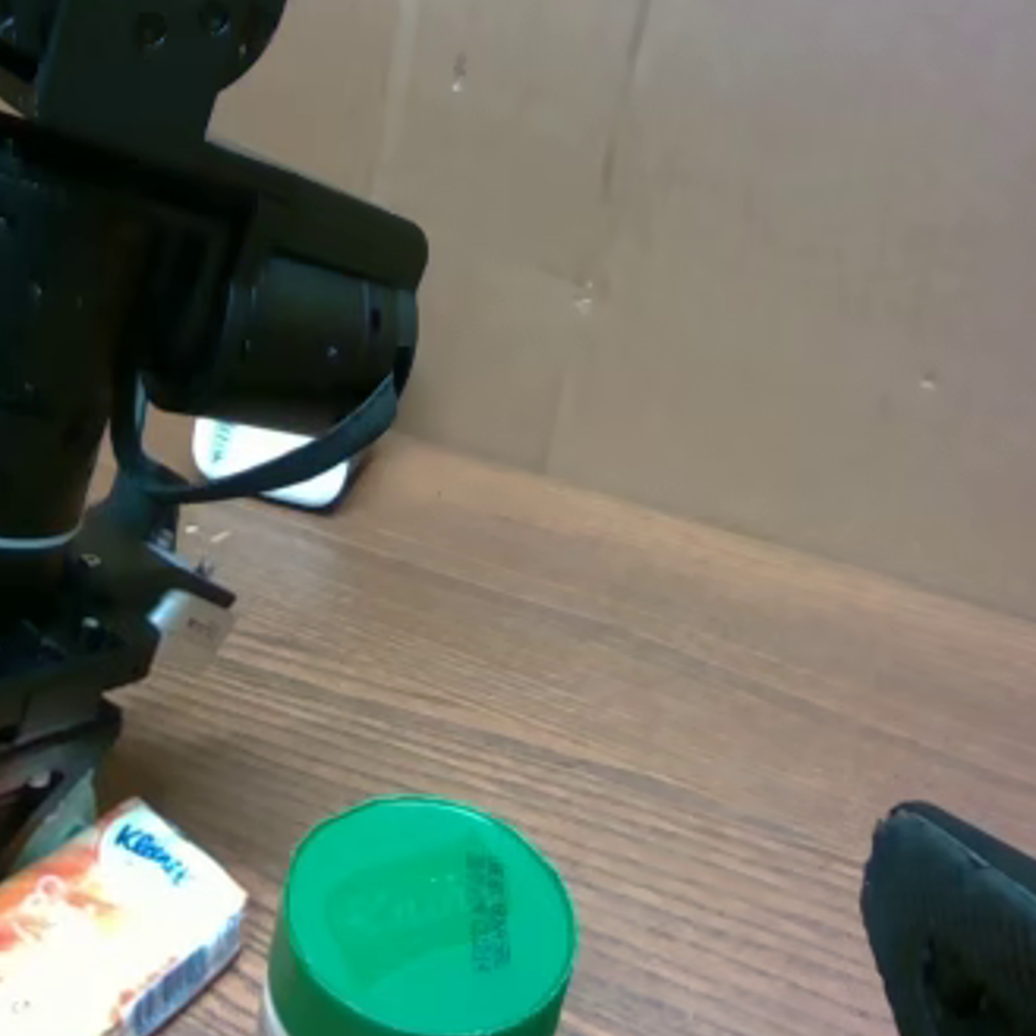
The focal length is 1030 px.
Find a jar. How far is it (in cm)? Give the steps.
Location: (423, 939)
Endpoints: (278, 921), (571, 921)
Span in pixels = 571 - 278 = 293 px
Physical span ≈ 6.3 cm
Distance from the camera = focal length × physical span / span in pixels = 1030 × 6.3 / 293 = 22.1 cm
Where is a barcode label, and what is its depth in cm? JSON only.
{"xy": [177, 987], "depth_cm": 27.1}
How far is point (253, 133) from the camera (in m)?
0.664
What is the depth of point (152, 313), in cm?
23.7
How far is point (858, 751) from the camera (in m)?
0.430
